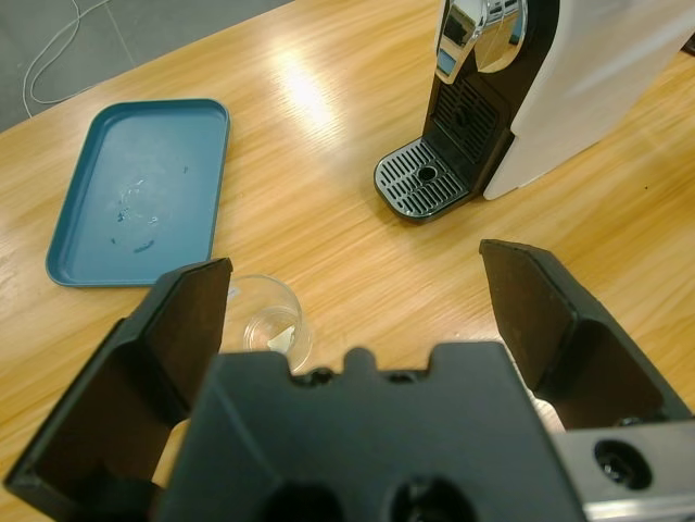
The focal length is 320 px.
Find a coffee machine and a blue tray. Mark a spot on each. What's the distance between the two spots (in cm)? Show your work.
Coffee machine: pixel (536, 76), depth ≈ 20.2 cm
Blue tray: pixel (138, 212), depth ≈ 35.5 cm
Difference in the image plane ≈ 35.8 cm
Depth difference = 35.5 − 20.2 = 15.3 cm
Straight-line distance = √(difference in the image plane² + depth difference²) = √(35.8² + 15.3²) = 38.9 cm
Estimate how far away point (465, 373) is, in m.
0.053
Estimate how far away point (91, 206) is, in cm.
36.1
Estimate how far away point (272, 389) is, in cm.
5.2
